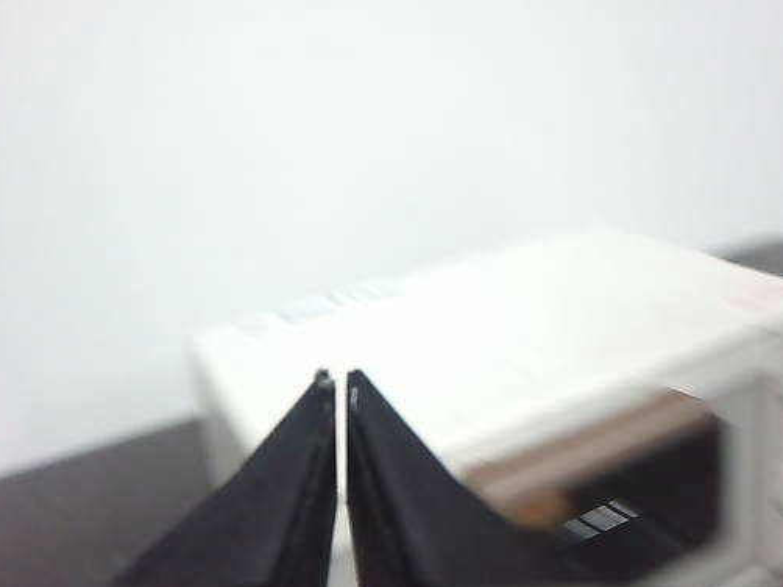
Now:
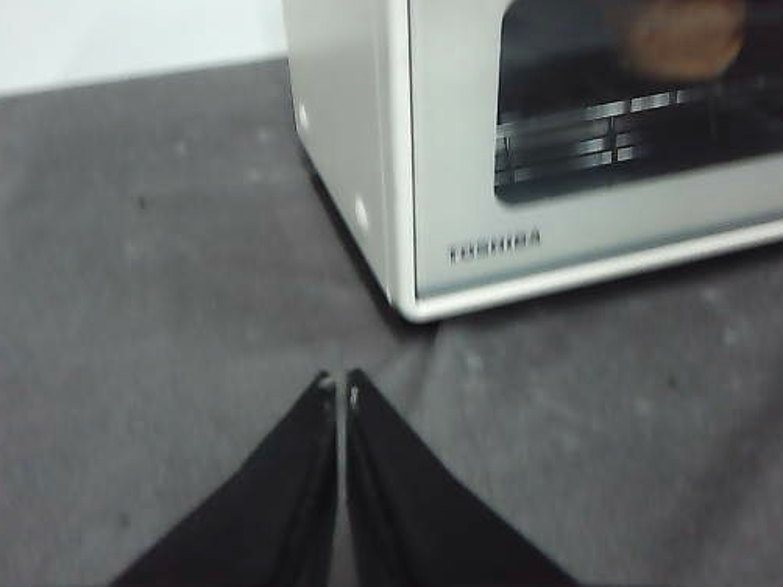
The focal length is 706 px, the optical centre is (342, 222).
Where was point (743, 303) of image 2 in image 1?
out of view
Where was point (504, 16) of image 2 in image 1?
hidden
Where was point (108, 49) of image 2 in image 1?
[34, 435]
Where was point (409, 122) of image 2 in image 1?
out of view
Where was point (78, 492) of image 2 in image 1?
out of view
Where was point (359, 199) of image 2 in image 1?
out of view
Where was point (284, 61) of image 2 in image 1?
[198, 422]
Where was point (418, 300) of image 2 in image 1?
out of view
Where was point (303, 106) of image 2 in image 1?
hidden
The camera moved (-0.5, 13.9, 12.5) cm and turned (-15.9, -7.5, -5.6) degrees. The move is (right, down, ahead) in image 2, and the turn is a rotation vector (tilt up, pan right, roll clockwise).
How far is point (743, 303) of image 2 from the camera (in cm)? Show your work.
Same point in image 1: out of view, so can't triangulate
Depth by eye ≈ 32.6 cm
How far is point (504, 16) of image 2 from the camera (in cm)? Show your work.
Same point in image 1: hidden, so can't triangulate
Depth by eye ≈ 24.0 cm
